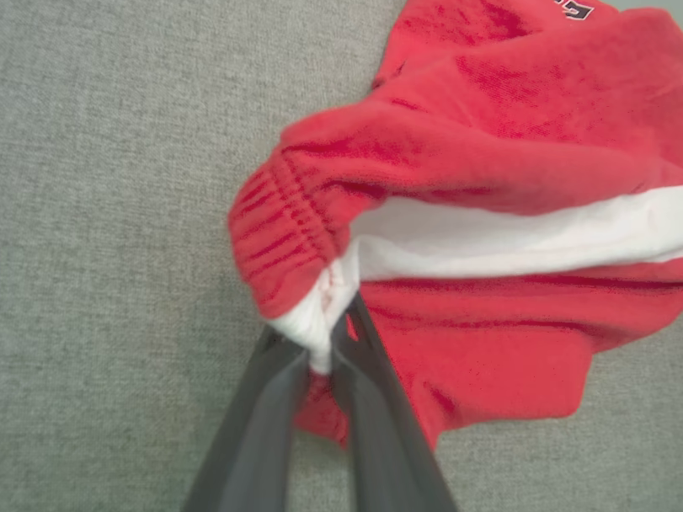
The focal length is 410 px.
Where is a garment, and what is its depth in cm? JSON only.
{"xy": [526, 270], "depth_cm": 13.2}
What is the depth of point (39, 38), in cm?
12.7
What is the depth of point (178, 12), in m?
0.151
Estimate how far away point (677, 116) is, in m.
0.164
